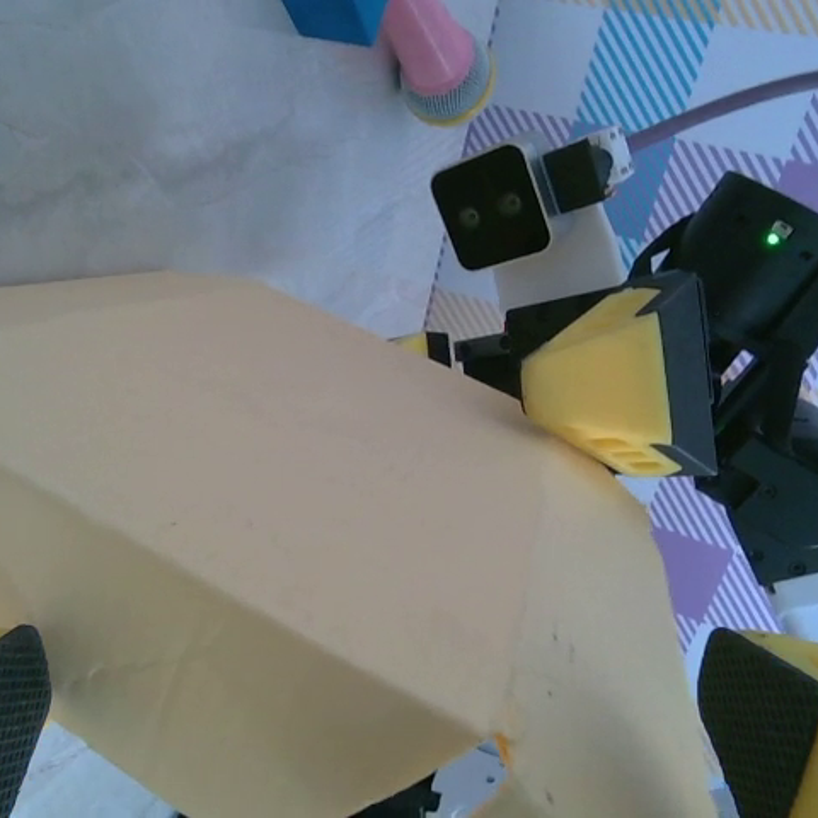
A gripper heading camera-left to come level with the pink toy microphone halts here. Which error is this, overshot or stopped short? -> overshot
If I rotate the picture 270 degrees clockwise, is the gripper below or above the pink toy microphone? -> below
